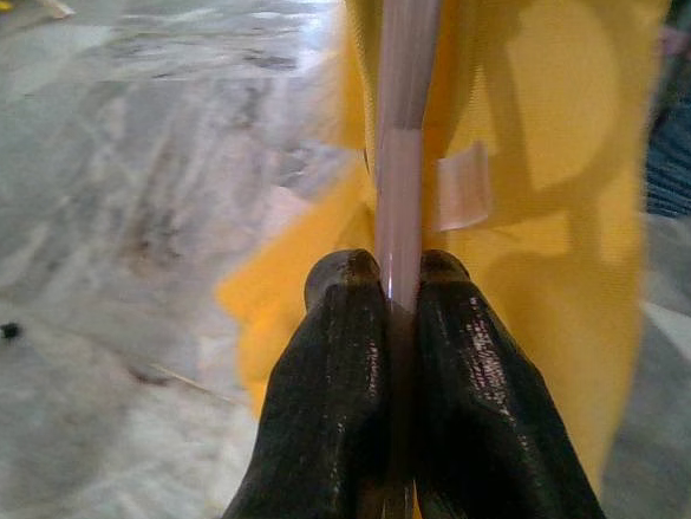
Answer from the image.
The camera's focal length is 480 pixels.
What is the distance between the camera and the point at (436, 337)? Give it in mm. 68mm
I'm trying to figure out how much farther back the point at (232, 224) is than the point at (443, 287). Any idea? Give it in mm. 951mm
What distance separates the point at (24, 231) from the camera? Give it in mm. 1004mm
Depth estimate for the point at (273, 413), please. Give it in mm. 61mm
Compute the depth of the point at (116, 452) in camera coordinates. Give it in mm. 759mm
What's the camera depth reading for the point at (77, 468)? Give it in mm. 749mm
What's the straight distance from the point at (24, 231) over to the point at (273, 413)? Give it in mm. 1164mm
